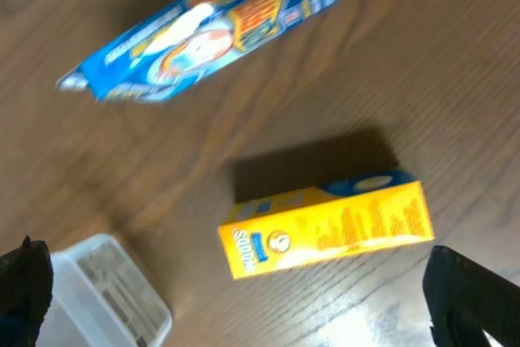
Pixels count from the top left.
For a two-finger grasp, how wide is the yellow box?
0.052 meters.

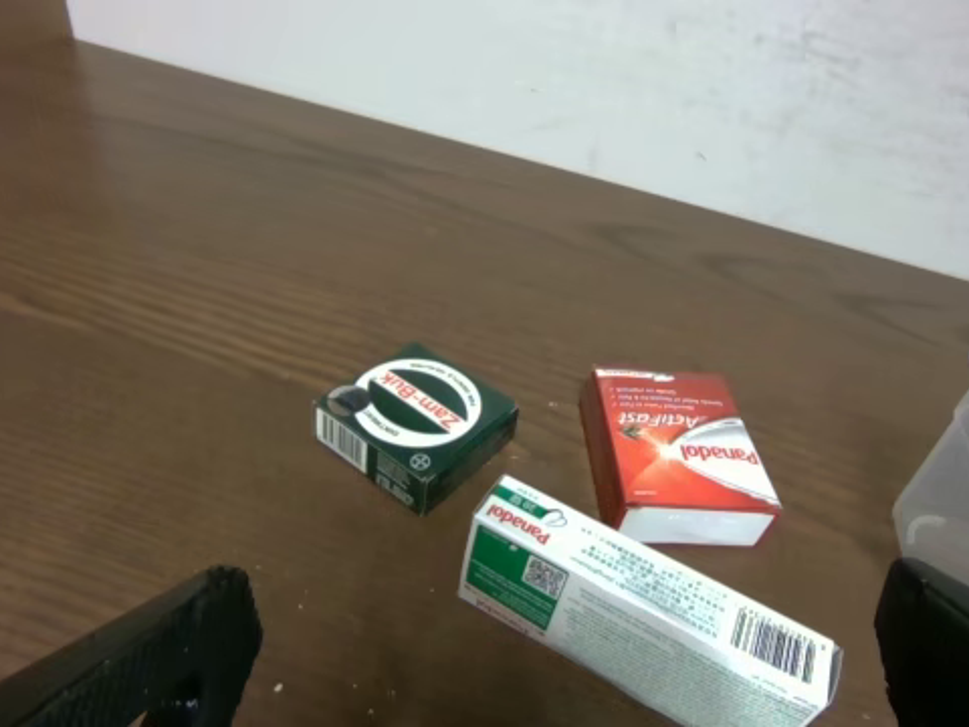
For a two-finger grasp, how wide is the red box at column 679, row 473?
0.077 meters.

